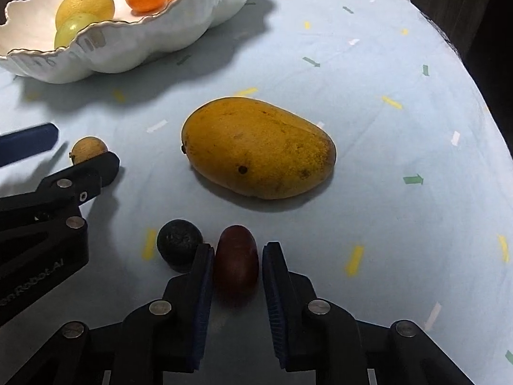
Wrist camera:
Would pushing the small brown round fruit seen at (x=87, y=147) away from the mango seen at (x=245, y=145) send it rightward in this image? no
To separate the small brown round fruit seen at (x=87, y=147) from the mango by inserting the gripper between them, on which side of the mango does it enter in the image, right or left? left
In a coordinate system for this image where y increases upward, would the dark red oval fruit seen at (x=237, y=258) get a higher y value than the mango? no
